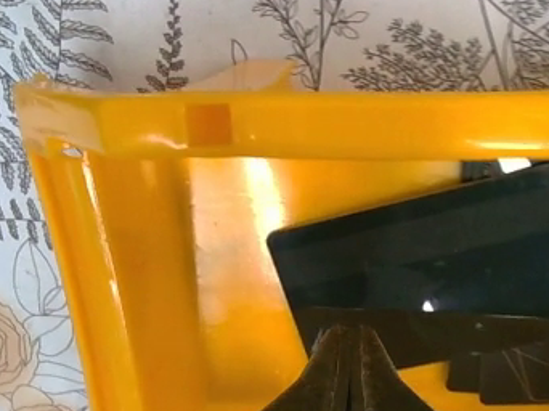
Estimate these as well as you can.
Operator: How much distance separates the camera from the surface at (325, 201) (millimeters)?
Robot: 183 millimeters from the camera.
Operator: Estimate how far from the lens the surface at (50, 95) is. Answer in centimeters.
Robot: I'd estimate 12.0 centimeters.
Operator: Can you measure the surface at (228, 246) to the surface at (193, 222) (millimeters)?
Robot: 12 millimeters
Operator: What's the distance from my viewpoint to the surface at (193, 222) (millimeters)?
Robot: Estimated at 190 millimeters.
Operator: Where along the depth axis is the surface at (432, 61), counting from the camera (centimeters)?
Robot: It's about 17.0 centimeters away.
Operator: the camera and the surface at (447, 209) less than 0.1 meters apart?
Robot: no
